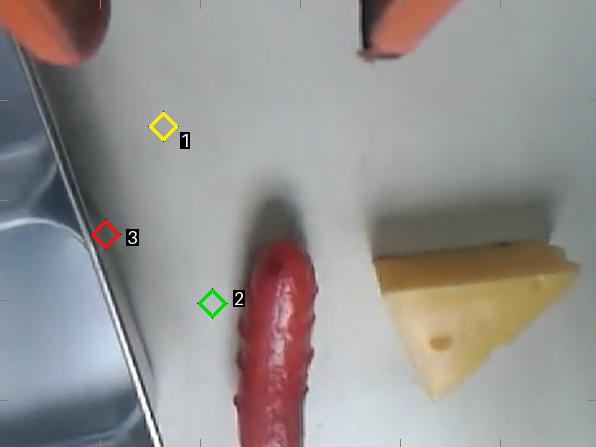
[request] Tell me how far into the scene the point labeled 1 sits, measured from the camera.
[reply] around 29.8 centimeters
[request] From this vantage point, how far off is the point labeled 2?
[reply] around 32.5 centimeters
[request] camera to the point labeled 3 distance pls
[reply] around 31.1 centimeters
